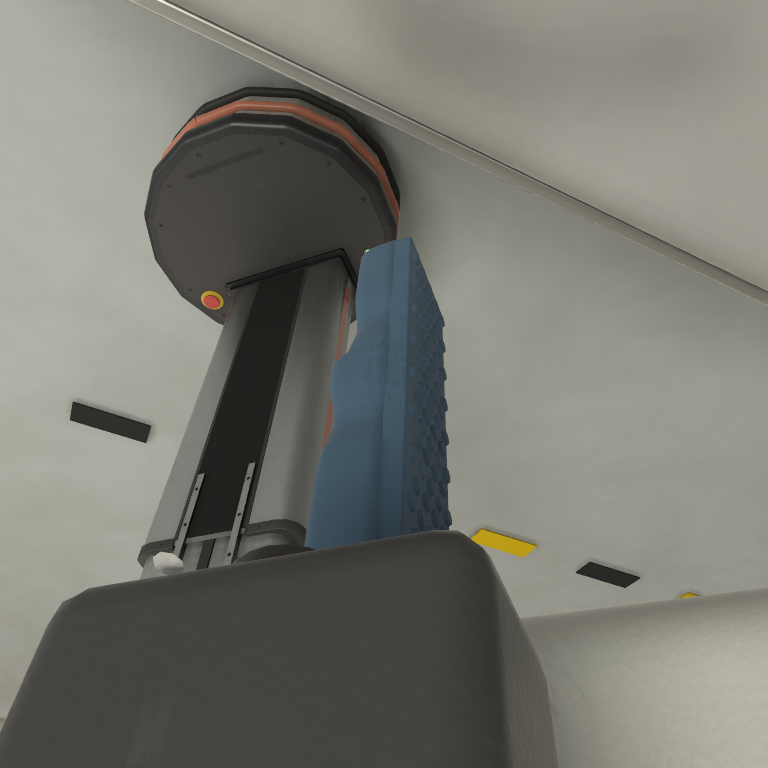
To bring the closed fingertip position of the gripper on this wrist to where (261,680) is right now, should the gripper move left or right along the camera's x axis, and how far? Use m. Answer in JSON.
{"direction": "left", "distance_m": 0.017}

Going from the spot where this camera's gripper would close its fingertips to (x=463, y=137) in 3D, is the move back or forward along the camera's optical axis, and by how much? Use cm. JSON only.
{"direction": "forward", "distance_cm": 37.6}

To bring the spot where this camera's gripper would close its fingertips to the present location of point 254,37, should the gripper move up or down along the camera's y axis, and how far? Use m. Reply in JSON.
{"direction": "up", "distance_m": 0.233}

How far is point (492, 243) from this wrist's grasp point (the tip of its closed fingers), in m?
1.420

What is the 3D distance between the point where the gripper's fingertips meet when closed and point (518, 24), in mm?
390

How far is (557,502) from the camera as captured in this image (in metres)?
2.191

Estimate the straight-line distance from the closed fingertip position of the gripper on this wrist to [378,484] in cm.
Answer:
6.3

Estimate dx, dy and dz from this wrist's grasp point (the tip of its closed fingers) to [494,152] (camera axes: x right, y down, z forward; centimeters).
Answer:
(8.0, -16.6, 38.3)

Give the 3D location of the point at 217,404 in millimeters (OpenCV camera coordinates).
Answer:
(-274, 34, 1043)

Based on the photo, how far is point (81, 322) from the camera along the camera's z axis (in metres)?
1.727

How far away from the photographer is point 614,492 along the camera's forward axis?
2138mm

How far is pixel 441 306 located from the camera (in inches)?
64.28

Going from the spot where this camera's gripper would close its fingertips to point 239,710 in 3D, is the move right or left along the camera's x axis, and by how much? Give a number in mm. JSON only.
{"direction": "left", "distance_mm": 18}

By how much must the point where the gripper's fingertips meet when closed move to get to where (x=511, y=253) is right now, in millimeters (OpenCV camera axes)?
(295, -289, 1380)

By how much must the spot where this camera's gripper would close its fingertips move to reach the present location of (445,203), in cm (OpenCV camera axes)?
(12.9, -38.5, 129.8)

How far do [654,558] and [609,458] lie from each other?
0.656 metres

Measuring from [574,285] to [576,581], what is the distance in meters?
1.463

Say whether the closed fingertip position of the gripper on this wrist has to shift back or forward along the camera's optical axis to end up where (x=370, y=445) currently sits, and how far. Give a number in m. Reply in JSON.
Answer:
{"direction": "back", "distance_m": 0.046}

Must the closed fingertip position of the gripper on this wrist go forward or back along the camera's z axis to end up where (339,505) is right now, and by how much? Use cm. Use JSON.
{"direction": "back", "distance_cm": 5.2}

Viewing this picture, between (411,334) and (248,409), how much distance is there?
923 millimetres
